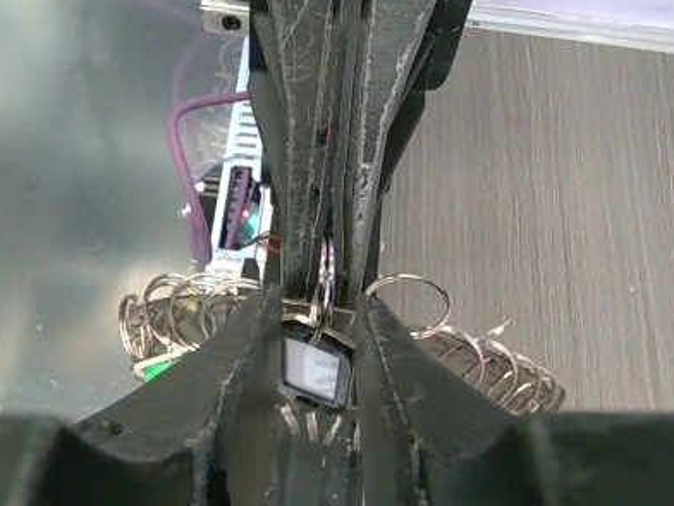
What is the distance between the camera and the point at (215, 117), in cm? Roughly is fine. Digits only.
61
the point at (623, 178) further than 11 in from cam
yes
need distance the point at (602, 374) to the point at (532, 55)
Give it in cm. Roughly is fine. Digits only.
32
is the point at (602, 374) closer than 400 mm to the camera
no
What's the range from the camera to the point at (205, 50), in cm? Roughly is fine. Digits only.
64
